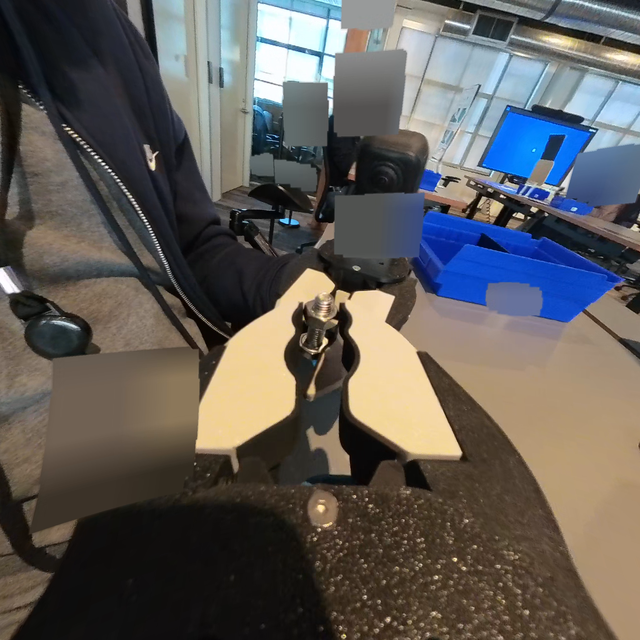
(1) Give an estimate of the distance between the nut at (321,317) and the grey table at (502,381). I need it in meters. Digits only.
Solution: 0.312
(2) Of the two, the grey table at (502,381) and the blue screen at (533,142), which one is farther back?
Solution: blue screen
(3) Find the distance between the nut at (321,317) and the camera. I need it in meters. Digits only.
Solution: 0.130
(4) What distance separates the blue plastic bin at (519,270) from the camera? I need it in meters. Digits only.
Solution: 0.437
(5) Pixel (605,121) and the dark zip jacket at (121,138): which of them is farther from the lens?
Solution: pixel (605,121)
